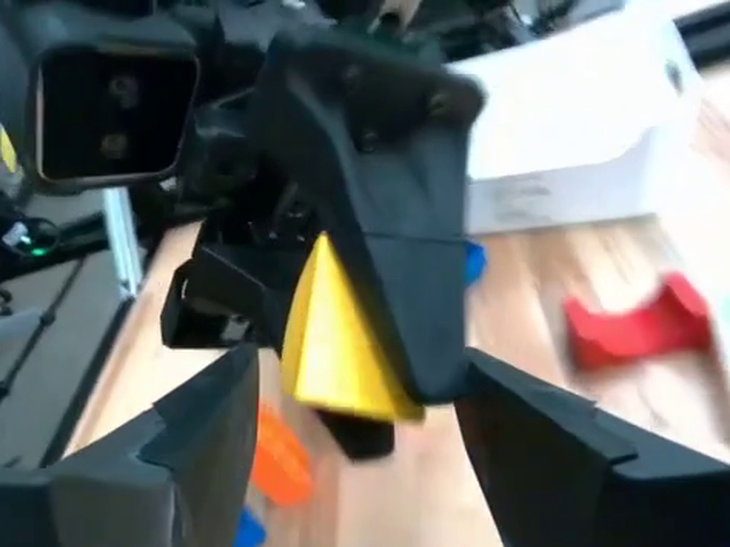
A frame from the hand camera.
To point the jaws dead-on at the orange block at (282, 464), how much should they move horizontally and vertically in the gripper's frame? Report lengths in m.
0.028 left, 0.127 down
Give the straight-line distance between the yellow block at (338, 372) and the tool tip. Report lengths in m. Digits only.
0.008
How far is the orange block at (282, 464) in front of your fingers, counting only the gripper's forward direction? Report lengths in m. Digits only.
0.116
